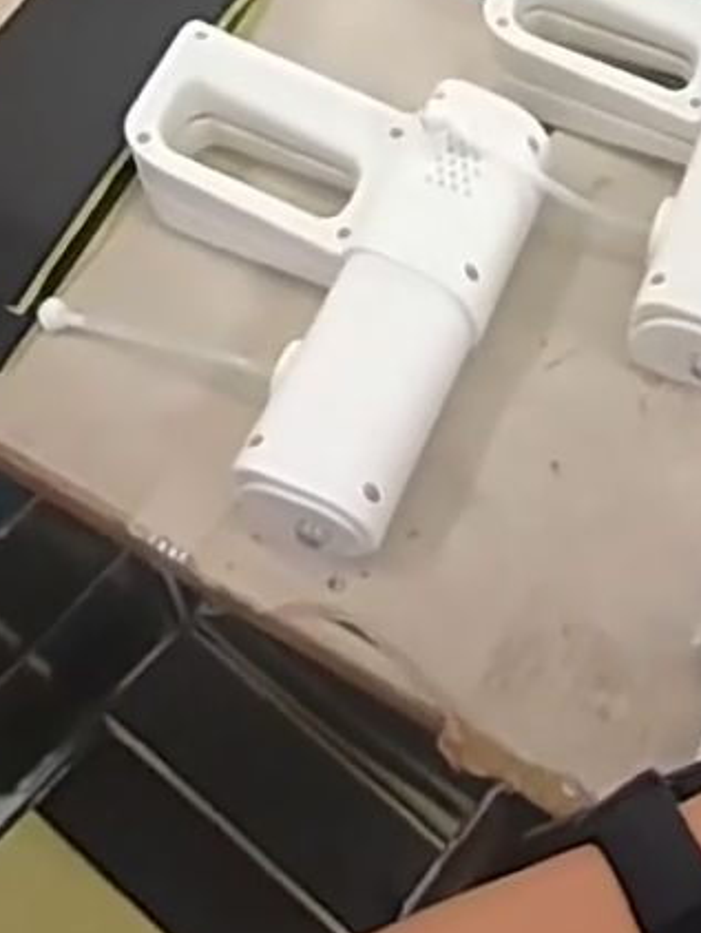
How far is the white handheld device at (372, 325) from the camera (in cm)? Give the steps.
Opposite edges: (335, 82), (335, 558)
Real size ≈ 20.8 cm
Size in pixels = 558 - 82 = 476 px
Focal length ≈ 1310 px
Distance = focal length * real size / size in pixels = 1310 * 20.8 / 476 = 57.2 cm
